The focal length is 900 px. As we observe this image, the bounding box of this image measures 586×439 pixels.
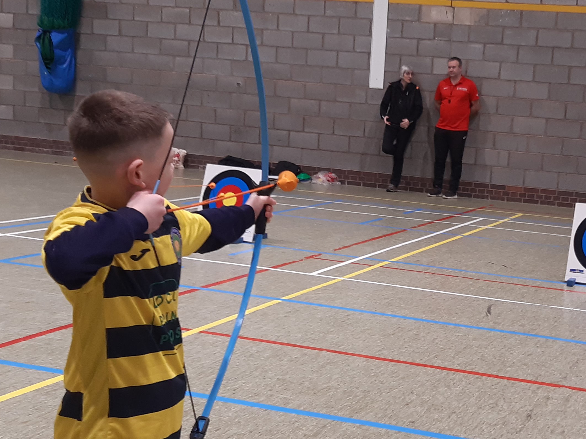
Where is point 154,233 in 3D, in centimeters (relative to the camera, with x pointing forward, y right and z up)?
(149, -22, -2)

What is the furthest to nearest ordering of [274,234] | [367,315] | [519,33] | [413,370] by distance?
[519,33], [274,234], [367,315], [413,370]

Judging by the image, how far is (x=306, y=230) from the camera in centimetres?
697

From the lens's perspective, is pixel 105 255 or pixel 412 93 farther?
pixel 412 93

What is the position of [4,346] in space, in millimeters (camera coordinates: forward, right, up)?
(3629, -1096, -494)

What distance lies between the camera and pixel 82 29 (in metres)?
11.5

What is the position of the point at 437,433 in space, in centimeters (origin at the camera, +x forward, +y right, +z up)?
(276, 45, -67)

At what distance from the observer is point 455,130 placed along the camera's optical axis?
31.1 ft

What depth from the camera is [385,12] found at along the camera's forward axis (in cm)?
986

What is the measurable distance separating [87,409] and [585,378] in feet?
8.07

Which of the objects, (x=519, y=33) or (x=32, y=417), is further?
(x=519, y=33)

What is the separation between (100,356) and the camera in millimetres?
1420

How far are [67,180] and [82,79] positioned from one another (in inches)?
100

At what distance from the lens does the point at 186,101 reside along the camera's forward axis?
35.9ft

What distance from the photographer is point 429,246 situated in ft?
21.2

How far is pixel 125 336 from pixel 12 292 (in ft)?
10.8

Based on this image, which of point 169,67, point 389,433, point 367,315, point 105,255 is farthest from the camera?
point 169,67

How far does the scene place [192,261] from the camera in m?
5.51

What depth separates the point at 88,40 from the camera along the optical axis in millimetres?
11537

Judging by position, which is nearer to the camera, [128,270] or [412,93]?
[128,270]

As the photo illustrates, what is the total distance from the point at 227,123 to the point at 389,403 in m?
8.04

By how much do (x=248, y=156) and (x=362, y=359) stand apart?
7.34 metres

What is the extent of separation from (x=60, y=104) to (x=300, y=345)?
8737 mm
